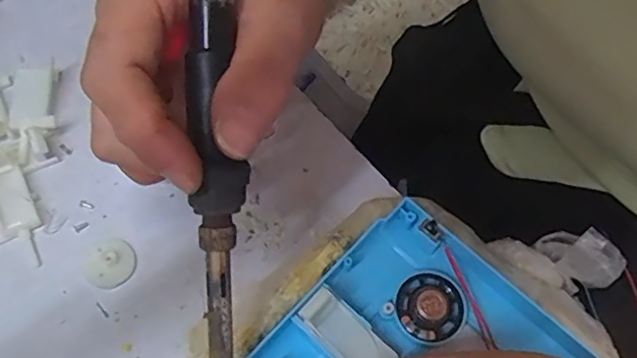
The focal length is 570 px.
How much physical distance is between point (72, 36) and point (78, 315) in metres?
0.16

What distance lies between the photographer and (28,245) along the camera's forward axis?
279 millimetres

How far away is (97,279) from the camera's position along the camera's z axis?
0.27 meters

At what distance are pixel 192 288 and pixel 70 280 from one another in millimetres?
58

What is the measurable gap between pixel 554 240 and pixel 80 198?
23.3cm

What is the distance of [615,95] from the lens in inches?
9.39

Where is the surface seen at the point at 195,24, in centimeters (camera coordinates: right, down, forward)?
(-4.1, -5.2, 19.2)

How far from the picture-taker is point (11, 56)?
1.052ft

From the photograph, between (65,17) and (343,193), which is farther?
(65,17)

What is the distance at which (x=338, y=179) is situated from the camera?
30.9 centimetres

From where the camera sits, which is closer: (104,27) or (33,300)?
(104,27)

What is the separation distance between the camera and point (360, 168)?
0.31 m

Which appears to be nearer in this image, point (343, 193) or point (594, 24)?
point (594, 24)

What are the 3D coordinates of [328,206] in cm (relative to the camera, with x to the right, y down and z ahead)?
(0.5, 1.4, 29.9)

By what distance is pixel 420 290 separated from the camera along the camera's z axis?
246mm

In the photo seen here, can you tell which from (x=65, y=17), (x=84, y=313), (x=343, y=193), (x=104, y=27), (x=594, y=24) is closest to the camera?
(x=104, y=27)

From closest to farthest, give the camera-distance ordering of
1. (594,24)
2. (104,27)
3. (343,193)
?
1. (104,27)
2. (594,24)
3. (343,193)

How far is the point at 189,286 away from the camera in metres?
0.28

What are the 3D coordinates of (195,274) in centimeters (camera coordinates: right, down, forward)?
(-6.0, 4.7, 28.0)

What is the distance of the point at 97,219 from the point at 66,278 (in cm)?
3.2

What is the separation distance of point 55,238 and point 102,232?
0.02 m

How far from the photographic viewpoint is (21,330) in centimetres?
26.2

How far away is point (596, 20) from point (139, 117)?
178mm
